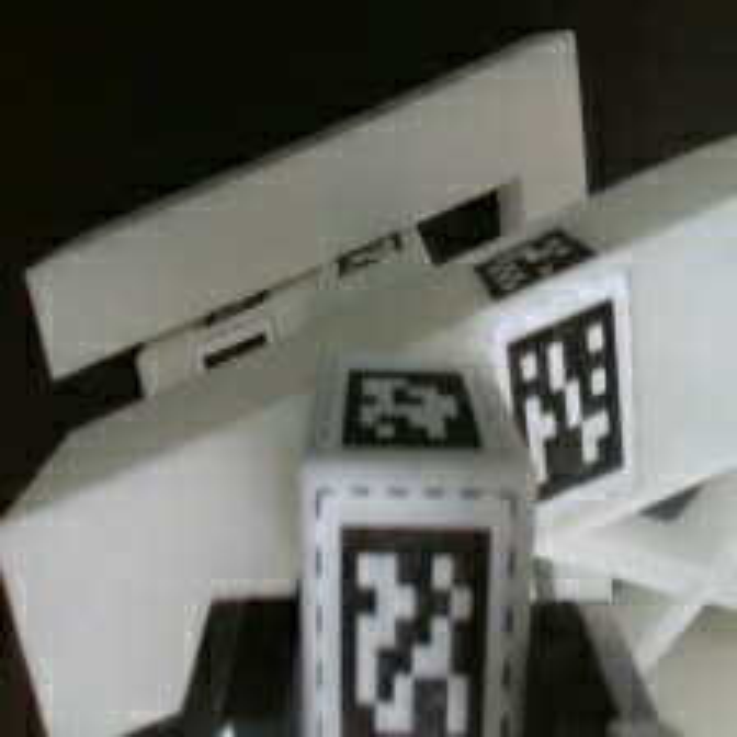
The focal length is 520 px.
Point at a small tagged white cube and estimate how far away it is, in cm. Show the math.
Pixel: (419, 488)
Edges: (304, 546), (531, 546)
Apparent span = 531 - 304 = 227 px
True span ~ 2.8 cm
Depth = focal length * true span / apparent span = 520 * 2.8 / 227 = 6.4 cm
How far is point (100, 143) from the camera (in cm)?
18.5
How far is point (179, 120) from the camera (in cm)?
18.4
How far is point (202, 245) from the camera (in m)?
0.162
